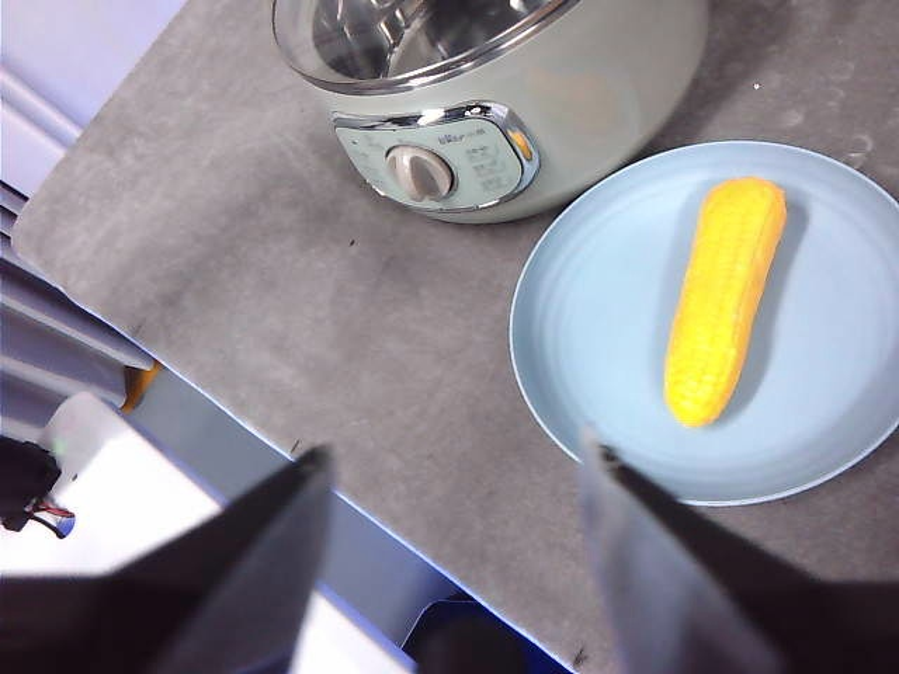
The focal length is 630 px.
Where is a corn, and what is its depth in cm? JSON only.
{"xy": [745, 211], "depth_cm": 31.3}
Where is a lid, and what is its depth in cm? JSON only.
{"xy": [347, 45], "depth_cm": 42.1}
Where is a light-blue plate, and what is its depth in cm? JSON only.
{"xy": [812, 406], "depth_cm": 29.5}
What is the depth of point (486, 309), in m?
0.402
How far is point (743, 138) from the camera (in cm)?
37.8
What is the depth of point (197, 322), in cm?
51.2
